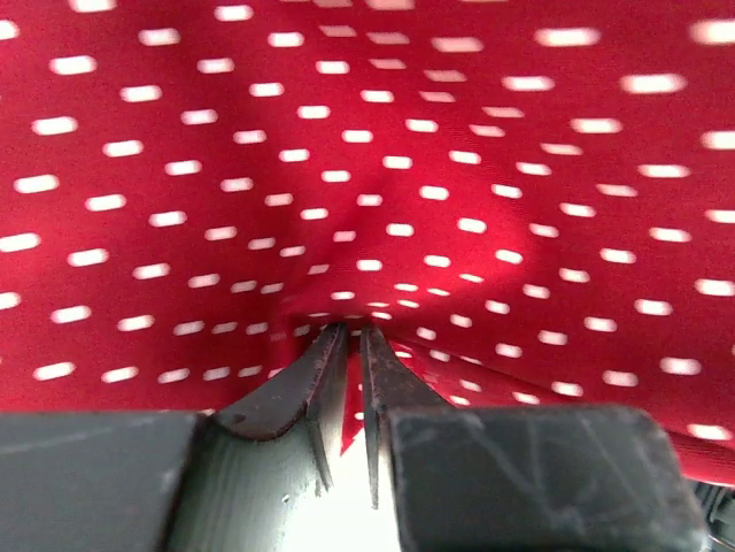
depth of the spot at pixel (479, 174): 4.4 inches
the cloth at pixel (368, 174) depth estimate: 4.8 inches
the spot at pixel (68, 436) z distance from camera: 1.3 inches
